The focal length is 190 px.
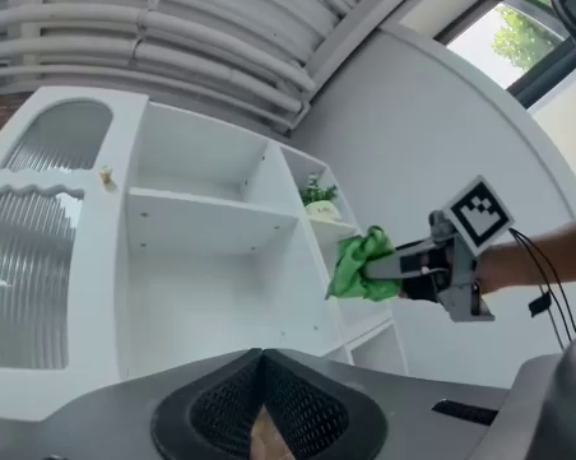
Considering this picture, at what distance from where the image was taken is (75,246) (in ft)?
0.50

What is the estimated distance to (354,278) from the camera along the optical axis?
258 millimetres

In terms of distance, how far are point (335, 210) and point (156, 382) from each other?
629 millimetres

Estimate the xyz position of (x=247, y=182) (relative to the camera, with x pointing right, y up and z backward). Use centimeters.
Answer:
(-15.0, 18.4, -72.5)

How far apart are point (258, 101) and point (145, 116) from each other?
960mm

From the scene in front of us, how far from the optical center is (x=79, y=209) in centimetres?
17.6

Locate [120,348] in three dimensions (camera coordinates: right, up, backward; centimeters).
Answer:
(-19.7, -14.0, -15.0)

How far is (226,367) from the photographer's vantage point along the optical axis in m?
0.07

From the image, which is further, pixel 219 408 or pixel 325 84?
pixel 325 84

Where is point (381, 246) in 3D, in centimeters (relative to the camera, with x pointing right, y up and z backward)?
(12.3, -2.0, -24.6)

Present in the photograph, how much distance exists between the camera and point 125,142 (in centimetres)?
27.0

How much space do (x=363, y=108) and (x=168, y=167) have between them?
1124 millimetres

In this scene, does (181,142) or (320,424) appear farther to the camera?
(181,142)

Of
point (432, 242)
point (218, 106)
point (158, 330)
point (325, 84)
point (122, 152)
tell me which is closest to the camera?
point (432, 242)

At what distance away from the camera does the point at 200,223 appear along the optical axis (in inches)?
15.43

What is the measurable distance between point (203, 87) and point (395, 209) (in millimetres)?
1195

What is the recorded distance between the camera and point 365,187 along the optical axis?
1.06m

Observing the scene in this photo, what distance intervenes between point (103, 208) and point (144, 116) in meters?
0.32

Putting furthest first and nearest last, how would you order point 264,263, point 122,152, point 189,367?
point 264,263, point 122,152, point 189,367

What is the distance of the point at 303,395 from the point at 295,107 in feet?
4.56

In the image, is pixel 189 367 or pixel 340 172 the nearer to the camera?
pixel 189 367

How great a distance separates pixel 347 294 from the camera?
26.1 cm

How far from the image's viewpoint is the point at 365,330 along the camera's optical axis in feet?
1.45
